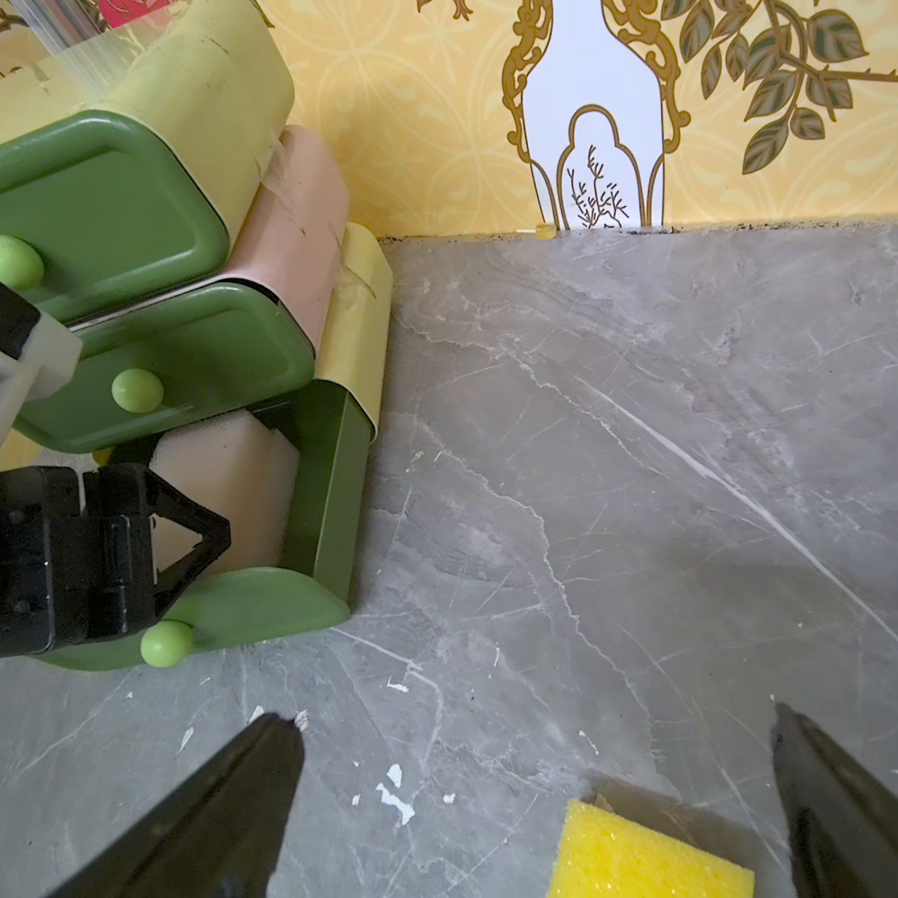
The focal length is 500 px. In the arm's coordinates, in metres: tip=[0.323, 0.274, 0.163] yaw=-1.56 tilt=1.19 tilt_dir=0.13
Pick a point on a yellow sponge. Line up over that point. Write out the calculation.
Yellow sponge: at (617, 858)
Where the gripper would land: (619, 832)
Error right in the image ≈ -0.002 m
Error up in the image ≈ -0.007 m
Image right, in the arm's axes = (cos(yaw), sin(yaw)) = (cos(-1.56), sin(-1.56)) = (0.011, -1.000)
Image up, in the arm's axes = (-sin(yaw), cos(yaw)) = (1.000, 0.011)
Move = error right × image right + error up × image up = -0.002 × (0.011, -1.000) + (-0.007) × (1.000, 0.011) = (-0.007, 0.002) m
New position = tip + move = (0.323, 0.274) + (-0.007, 0.002) = (0.316, 0.276) m
Distance to move = √((-0.007)² + 0.002²) = 0.007 m
Lined up before moving (within 0.02 m)? 0.007 < 0.02, so yes
